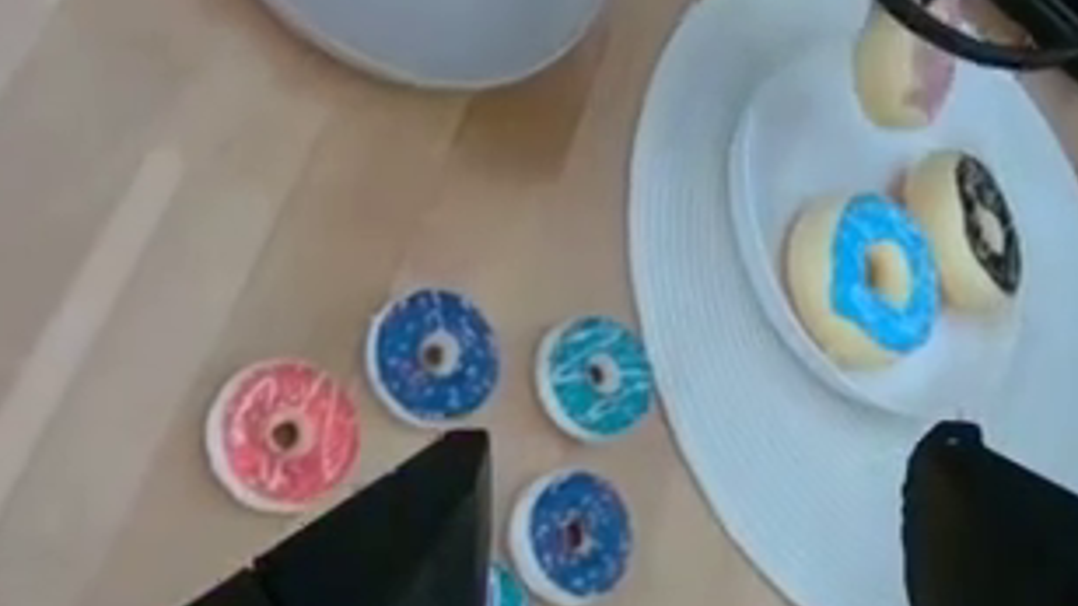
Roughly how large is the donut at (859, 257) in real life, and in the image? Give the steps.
Real size ≈ 7.6 cm
Edge pixels: (852, 198), (869, 366)
Size in the image = √((869 - 852)² + (366 - 198)²) = 169 px
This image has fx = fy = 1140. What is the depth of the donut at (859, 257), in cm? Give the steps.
Depth = focal length · real size / size in the image = 1140 · 7.6 / 169 = 51.3 cm
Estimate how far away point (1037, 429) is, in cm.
59.9
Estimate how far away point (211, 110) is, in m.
0.389
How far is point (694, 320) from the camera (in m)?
0.486
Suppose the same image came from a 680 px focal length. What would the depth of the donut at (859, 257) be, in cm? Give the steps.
Depth = focal length · real size / size in the image = 680 · 7.6 / 169 = 30.6 cm
